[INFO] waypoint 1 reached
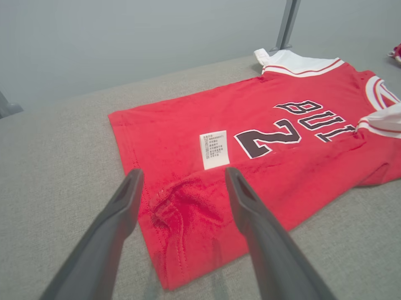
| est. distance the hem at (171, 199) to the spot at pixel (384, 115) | 26.7 centimeters |
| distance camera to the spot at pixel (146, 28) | 56.6 centimeters |
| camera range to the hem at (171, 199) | 17.7 centimeters |
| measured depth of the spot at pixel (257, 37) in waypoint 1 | 74.2 centimeters |
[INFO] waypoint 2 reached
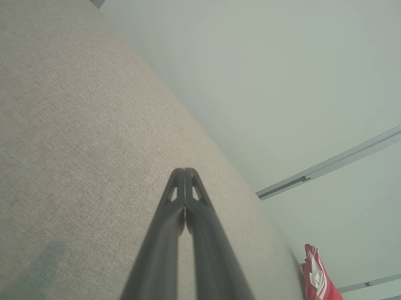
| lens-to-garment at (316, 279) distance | 47.1 centimeters |
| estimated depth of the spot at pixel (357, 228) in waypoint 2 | 98.8 centimeters |
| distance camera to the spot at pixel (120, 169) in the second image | 20.5 centimeters |
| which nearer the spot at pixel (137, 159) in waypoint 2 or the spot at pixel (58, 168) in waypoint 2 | the spot at pixel (58, 168) in waypoint 2 |
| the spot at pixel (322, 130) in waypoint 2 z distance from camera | 77.2 centimeters |
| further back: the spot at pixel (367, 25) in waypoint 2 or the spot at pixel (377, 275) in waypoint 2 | the spot at pixel (377, 275) in waypoint 2 |
